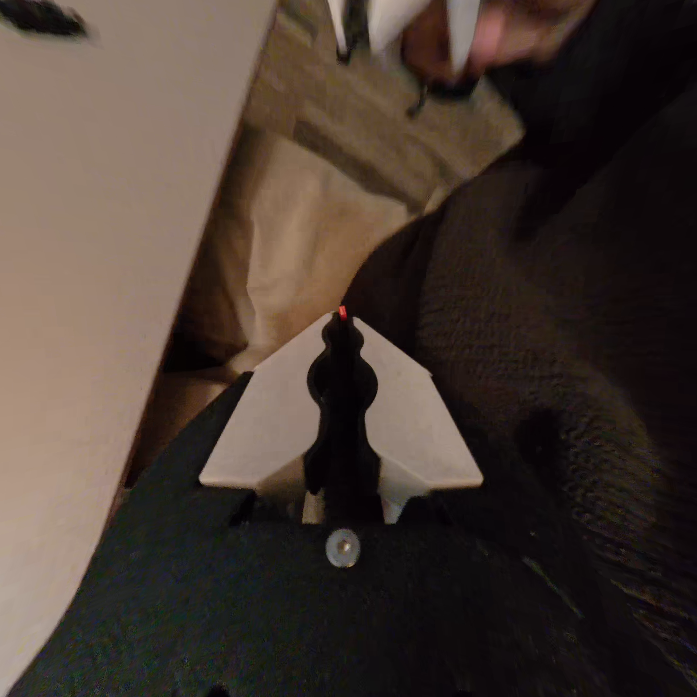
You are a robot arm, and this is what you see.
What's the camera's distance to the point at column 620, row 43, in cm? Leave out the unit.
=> 20.7
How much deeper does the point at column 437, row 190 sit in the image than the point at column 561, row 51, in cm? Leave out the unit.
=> 120.6
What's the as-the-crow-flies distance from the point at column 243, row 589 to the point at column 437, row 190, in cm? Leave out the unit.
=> 164.7
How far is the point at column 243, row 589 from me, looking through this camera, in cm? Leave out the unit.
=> 4.5
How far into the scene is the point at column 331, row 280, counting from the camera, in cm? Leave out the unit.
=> 22.2
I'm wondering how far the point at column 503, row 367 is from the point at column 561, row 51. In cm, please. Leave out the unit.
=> 24.3
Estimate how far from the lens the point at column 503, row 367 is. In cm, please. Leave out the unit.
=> 13.3
